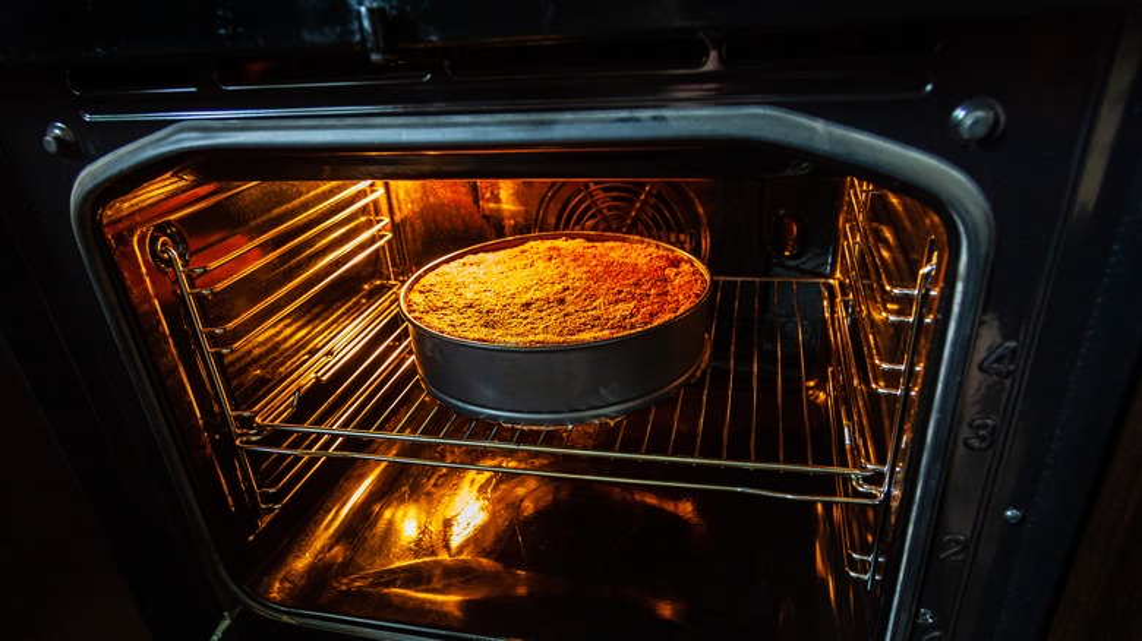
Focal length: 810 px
[request] If I set the convection fan cover beside the round cake, which one is bigger?
[reply] The round cake
[request] What is the maximum extent of the round metal baking pan at (561, 363)? Round it.
[reply] ~23cm
[request] I'd like the distance from the camera to the convection fan cover. Round it.
[reply] ~84cm
